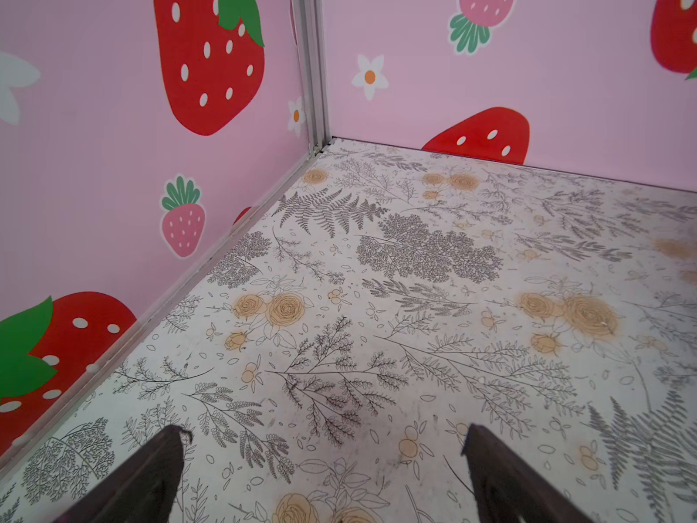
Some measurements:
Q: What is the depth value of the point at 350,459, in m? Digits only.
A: 0.203
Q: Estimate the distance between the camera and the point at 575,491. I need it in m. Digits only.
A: 0.191
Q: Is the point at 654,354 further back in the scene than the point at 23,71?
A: Yep.
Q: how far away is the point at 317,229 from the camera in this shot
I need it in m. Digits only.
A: 0.376
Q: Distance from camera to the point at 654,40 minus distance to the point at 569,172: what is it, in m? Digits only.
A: -0.104
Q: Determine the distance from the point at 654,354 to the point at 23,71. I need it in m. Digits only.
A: 0.529
